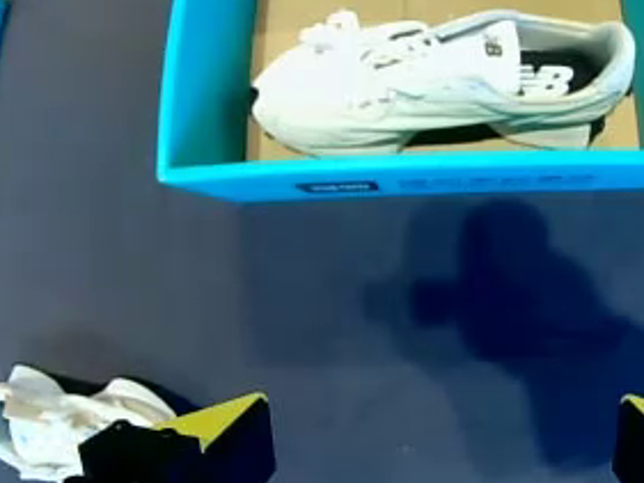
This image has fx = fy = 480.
| distance camera to the point at (335,147) | 14.4 inches |
| range the table at (347,445) to the point at (601,195) | 12.5 inches |
| the point at (393,291) depth estimate | 15.8 inches |
| camera-to-table at (347,445) distance | 16.1 inches |
